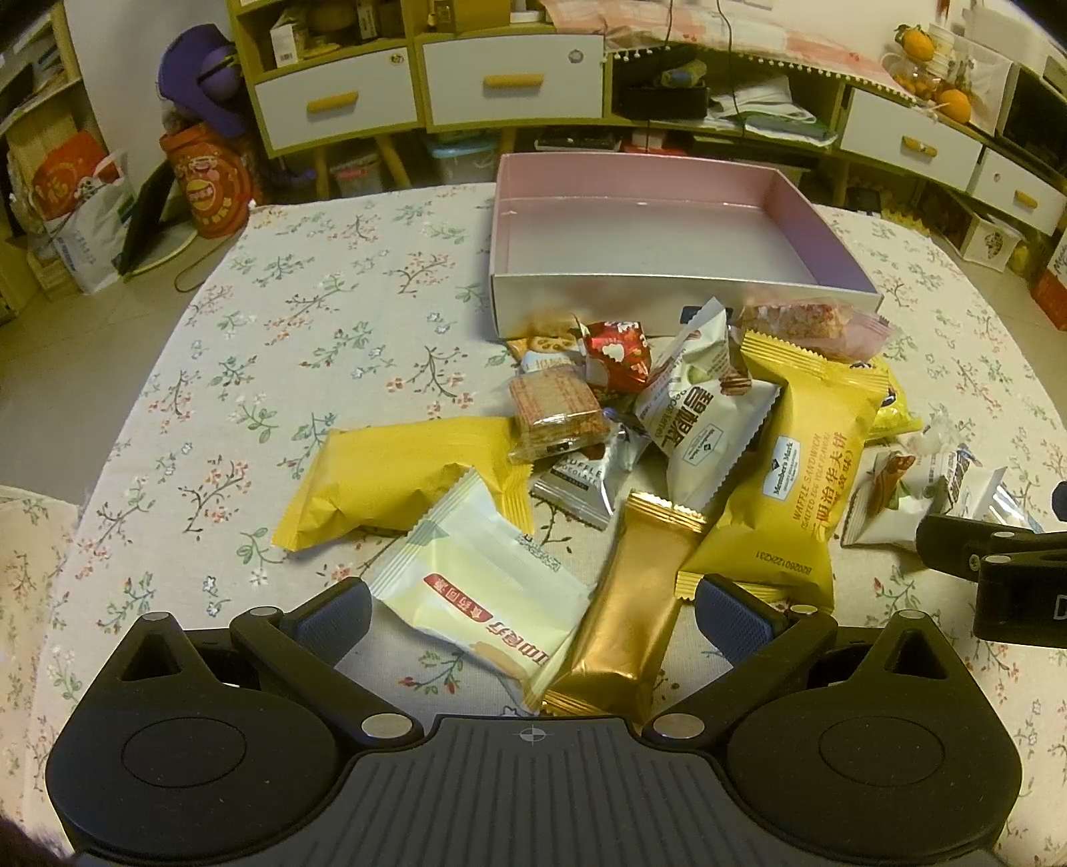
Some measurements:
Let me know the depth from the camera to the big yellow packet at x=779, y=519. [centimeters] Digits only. 17.3
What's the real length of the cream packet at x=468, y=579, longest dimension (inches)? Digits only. 2.9
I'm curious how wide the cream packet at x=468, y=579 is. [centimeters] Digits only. 5.1
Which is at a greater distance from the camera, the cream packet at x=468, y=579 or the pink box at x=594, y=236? pink box
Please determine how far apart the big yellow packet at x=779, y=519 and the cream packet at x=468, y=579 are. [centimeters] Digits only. 12.2
